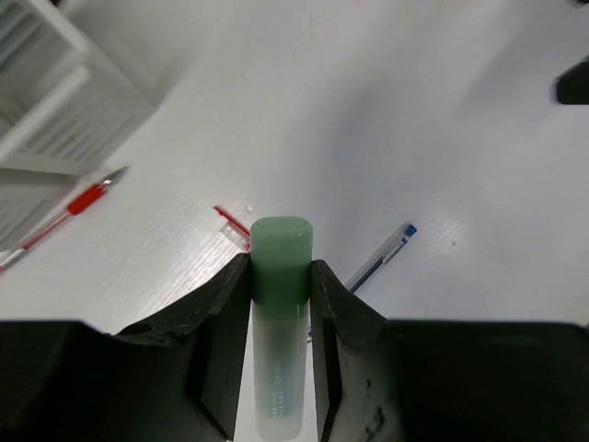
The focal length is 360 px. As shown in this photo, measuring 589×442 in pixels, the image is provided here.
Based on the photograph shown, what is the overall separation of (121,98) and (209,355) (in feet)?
0.685

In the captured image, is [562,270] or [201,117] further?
[562,270]

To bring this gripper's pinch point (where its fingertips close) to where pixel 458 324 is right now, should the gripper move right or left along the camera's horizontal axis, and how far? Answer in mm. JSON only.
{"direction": "right", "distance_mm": 22}

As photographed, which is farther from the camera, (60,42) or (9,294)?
(9,294)

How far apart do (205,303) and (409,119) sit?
0.798 ft

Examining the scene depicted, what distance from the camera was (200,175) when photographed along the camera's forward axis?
0.280 metres

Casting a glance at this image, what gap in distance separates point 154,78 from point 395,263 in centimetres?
23.7

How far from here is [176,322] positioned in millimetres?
80

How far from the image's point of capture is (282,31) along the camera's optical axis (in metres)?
0.273

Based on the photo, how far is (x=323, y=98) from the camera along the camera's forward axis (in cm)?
27.9

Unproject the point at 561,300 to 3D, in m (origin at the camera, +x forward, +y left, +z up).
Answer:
(0.301, -0.225, -0.064)

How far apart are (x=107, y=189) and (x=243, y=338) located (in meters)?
0.211

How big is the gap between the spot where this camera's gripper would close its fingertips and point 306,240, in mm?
24

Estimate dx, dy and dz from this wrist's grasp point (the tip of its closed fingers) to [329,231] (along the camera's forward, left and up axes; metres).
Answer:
(0.138, -0.034, 0.011)

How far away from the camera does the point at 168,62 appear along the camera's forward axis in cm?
27.2

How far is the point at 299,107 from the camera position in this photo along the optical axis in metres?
0.278

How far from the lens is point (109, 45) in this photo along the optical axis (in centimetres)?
26.9

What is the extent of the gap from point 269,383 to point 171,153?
19.4cm

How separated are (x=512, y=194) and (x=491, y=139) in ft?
0.157

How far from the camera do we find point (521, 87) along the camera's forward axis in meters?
0.284

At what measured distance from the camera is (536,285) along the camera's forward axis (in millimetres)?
299

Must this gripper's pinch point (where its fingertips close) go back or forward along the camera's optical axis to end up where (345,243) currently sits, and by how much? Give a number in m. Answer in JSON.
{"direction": "forward", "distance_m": 0.140}

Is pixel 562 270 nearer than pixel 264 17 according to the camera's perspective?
No

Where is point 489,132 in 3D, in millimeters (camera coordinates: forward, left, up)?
(286, -155, 73)

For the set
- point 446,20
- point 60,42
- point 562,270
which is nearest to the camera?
point 60,42

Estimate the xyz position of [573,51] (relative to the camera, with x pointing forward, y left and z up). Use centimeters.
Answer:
(28.2, -22.0, 13.6)

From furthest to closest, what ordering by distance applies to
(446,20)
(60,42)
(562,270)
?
(562,270), (446,20), (60,42)
